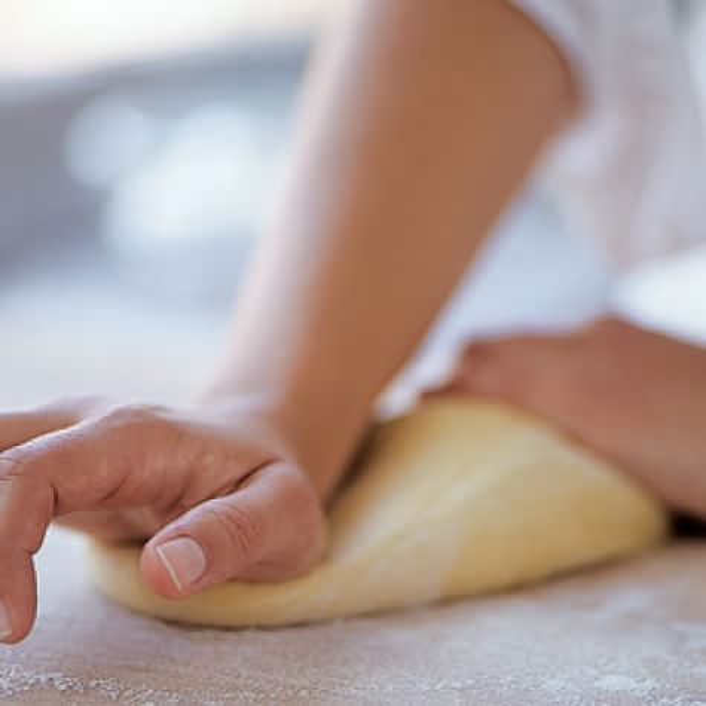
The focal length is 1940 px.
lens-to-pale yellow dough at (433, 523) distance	67.7 cm
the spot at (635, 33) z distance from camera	83.0 cm
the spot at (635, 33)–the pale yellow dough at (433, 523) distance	26.6 cm
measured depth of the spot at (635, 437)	74.3 cm
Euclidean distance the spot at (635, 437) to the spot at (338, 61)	19.5 cm
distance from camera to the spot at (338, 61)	78.9 cm
